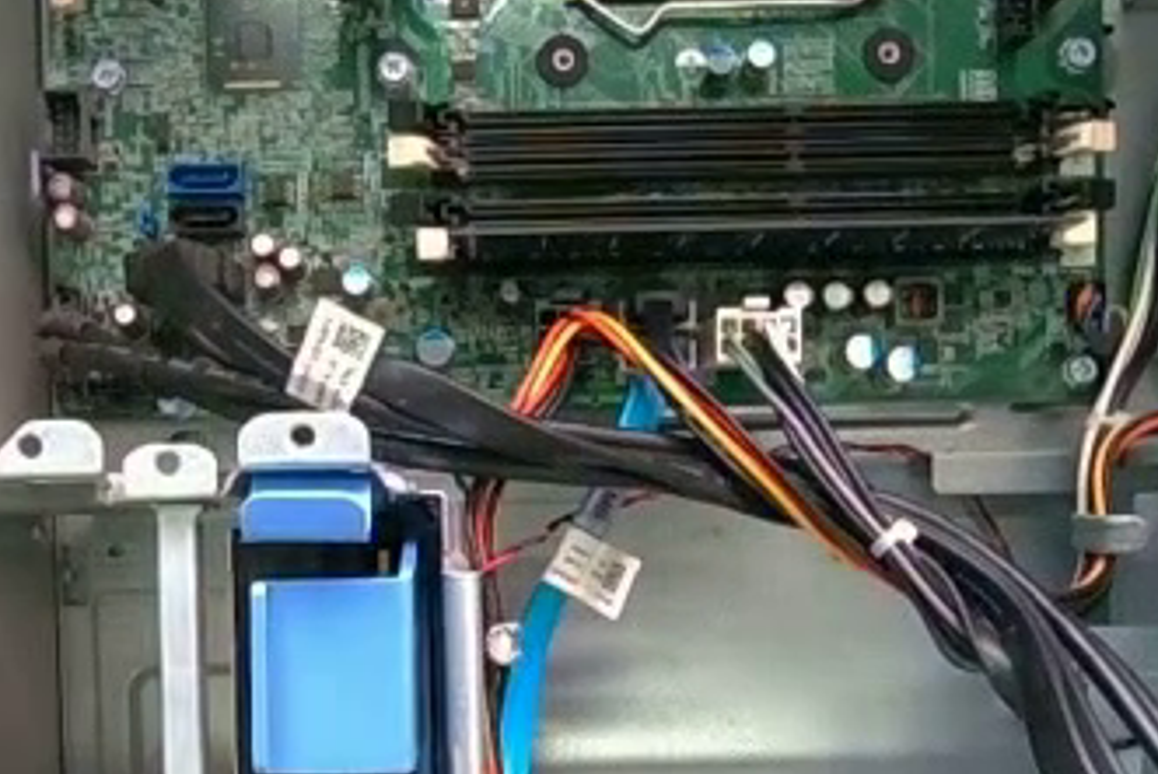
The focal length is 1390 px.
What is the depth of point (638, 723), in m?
0.340
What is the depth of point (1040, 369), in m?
0.319
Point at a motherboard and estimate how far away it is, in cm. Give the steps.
Pixel: (690, 29)
Endpoints: (47, 68), (1103, 68)
Apparent span = 1103 - 47 = 1056 px
Actual span ≈ 24.2 cm
Distance = focal length * actual span / apparent span = 1390 * 24.2 / 1056 = 31.9 cm
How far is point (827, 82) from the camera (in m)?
0.315
